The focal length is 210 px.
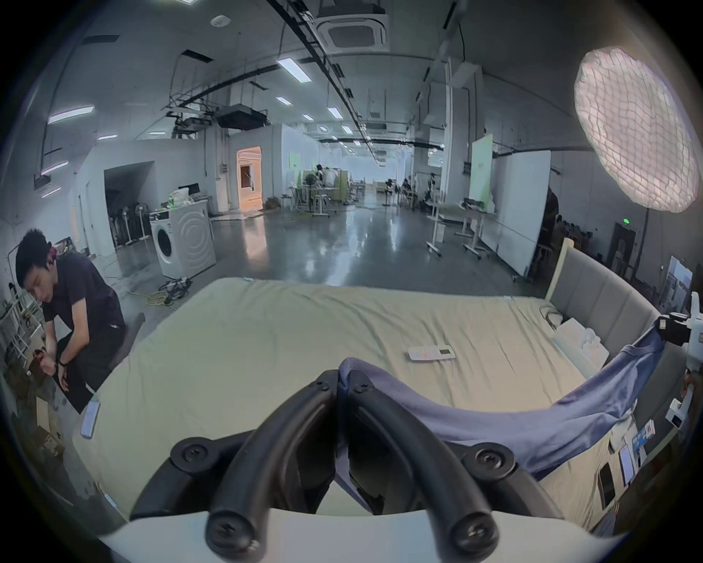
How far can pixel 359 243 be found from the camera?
3319mm

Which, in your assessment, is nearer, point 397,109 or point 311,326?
point 311,326

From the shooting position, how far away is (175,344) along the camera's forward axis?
1.876 ft

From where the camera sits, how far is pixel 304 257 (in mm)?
2722

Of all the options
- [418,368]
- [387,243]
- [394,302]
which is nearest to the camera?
[418,368]

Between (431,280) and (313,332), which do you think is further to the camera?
(431,280)

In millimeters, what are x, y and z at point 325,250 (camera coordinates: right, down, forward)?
(-381, -463, 2974)

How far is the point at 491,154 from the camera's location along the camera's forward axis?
8.833 feet

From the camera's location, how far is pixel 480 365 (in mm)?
562

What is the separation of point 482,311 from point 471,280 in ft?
5.344

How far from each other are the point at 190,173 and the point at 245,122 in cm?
250.0

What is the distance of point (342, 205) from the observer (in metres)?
6.482

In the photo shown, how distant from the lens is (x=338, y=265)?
8.091 feet

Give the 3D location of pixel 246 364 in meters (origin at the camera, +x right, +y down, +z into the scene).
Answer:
(-0.323, 0.250, 0.555)

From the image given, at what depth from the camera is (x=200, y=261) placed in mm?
2088

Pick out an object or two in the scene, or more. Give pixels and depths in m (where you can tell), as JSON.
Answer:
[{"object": "person", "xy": [76, 305]}, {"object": "shirt", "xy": [513, 422]}, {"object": "bed", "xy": [266, 342], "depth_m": 0.647}, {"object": "grey headboard", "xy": [609, 305]}, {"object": "remote", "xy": [432, 353], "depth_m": 0.613}]

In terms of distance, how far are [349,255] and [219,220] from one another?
189.41 inches

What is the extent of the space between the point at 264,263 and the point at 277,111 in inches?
253.60
